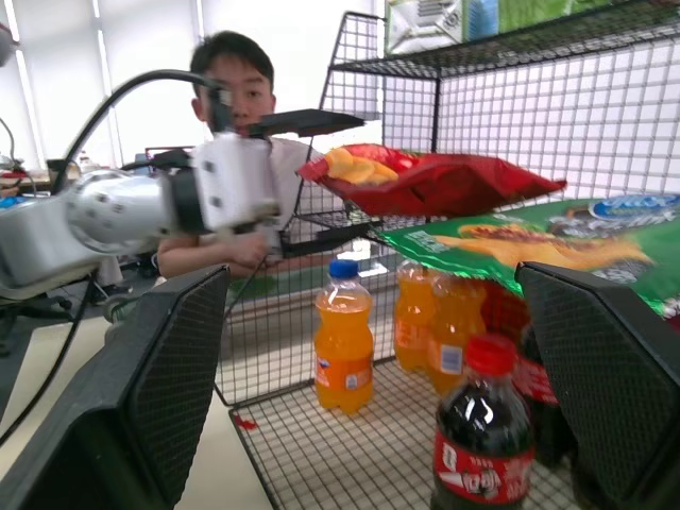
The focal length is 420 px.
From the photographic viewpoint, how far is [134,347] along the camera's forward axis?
6.3cm

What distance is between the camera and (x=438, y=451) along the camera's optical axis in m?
0.28

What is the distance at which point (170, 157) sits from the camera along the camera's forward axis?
0.954 feet

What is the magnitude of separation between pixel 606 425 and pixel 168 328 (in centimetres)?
7.5

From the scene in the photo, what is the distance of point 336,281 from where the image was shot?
0.41 m

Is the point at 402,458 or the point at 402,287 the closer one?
the point at 402,458

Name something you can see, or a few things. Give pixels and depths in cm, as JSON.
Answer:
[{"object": "person", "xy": [242, 90], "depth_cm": 84.4}]

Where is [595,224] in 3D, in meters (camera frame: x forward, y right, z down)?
(0.257, 0.160, -0.018)

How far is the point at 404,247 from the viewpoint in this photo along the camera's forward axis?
237 millimetres

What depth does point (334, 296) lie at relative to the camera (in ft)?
1.36

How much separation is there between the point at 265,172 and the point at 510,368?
0.631ft

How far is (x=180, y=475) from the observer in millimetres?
70

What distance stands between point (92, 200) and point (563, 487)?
415mm

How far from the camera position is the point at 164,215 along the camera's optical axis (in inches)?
10.97

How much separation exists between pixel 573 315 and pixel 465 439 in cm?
20.4

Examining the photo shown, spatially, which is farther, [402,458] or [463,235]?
[402,458]

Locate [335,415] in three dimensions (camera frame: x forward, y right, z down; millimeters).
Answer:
(434, 0, 167)

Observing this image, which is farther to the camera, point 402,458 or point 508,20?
point 402,458
